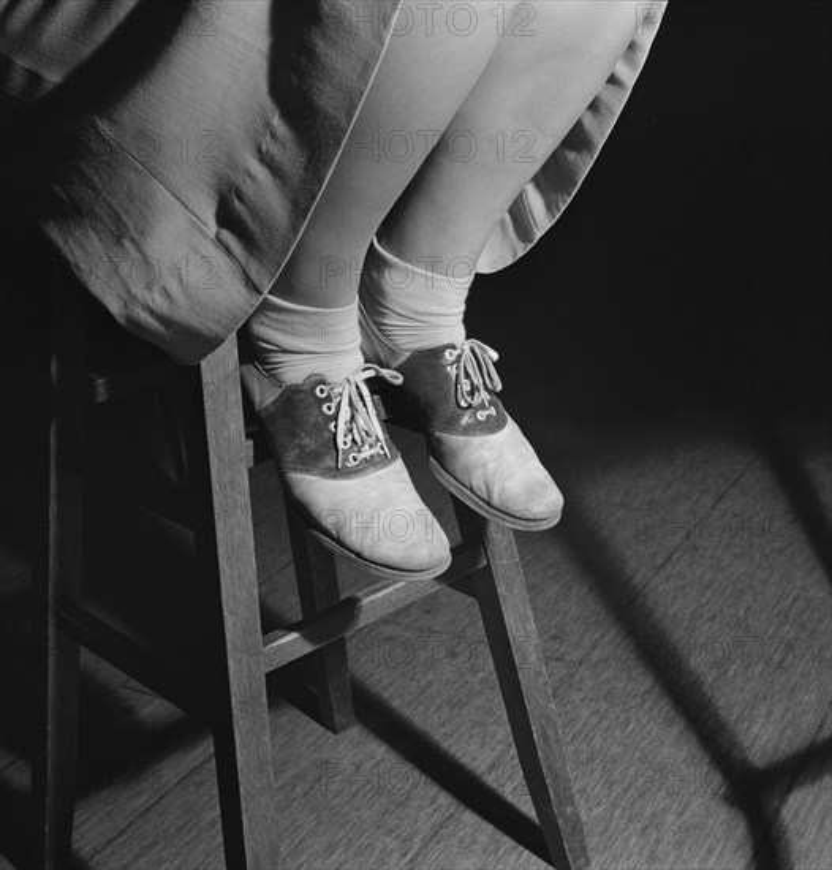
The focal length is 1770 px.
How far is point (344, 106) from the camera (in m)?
1.178
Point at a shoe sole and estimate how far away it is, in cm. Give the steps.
Location: (366, 562)
Opposite edges: (288, 500), (432, 579)
Span in pixels = √((432 - 288)² + (579 - 500)²) = 164 px
Real span ≈ 12.2 cm
Depth = focal length × real span / span in pixels = 1770 × 12.2 / 164 = 131.7 cm
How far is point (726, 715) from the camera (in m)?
1.707
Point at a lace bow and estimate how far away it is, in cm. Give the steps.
Location: (356, 415)
Opposite edges: (353, 465), (366, 363)
Span in pixels = √((366 - 353)² + (465 - 363)²) = 103 px
Real span ≈ 7.8 cm
Depth = focal length × real span / span in pixels = 1770 × 7.8 / 103 = 134.0 cm
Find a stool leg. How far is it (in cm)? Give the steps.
Location: (312, 605)
Opposite edges: (287, 499), (342, 730)
Span in pixels = √((342 - 287)² + (730 - 499)²) = 237 px
Real span ≈ 22.7 cm
Depth = focal length × real span / span in pixels = 1770 × 22.7 / 237 = 169.5 cm
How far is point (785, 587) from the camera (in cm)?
195.6
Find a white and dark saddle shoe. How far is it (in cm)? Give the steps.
Location: (472, 429)
Opposite edges: (363, 307), (544, 527)
Span in pixels = √((544 - 363)² + (527 - 307)²) = 285 px
Real span ≈ 22.2 cm
Depth = focal length × real span / span in pixels = 1770 × 22.2 / 285 = 137.9 cm
